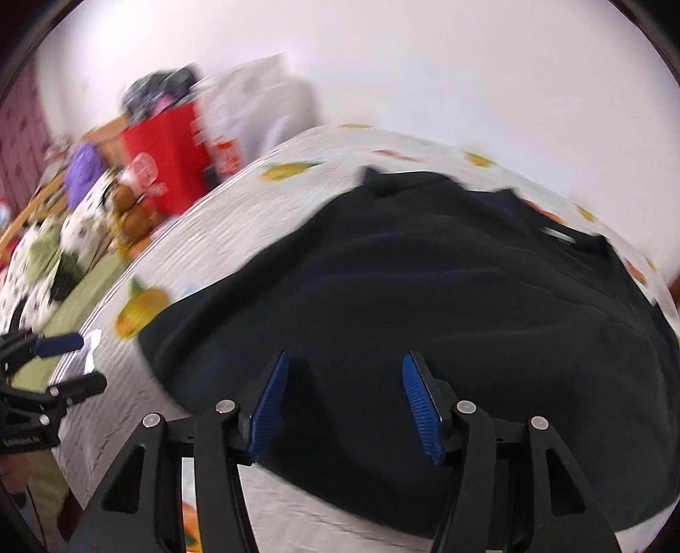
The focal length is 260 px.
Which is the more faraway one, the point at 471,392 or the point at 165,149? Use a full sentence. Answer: Between the point at 165,149 and the point at 471,392, the one that lies farther from the camera is the point at 165,149.
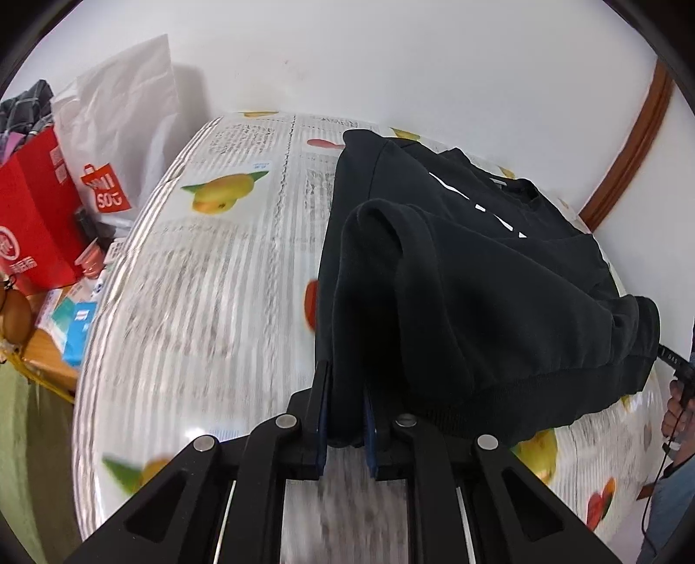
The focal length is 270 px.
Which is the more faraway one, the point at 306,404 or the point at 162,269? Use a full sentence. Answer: Between the point at 162,269 and the point at 306,404, the one that lies farther from the camera is the point at 162,269.
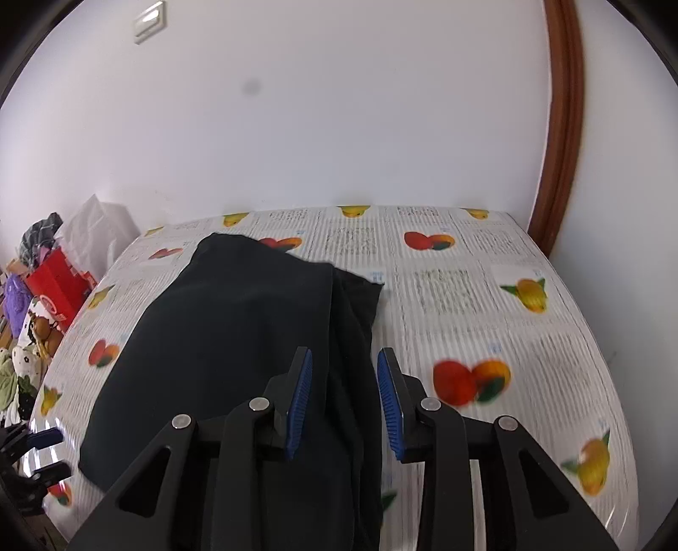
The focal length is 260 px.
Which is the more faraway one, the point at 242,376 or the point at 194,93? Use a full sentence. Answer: Between the point at 194,93 and the point at 242,376, the one that lies farther from the camera is the point at 194,93.
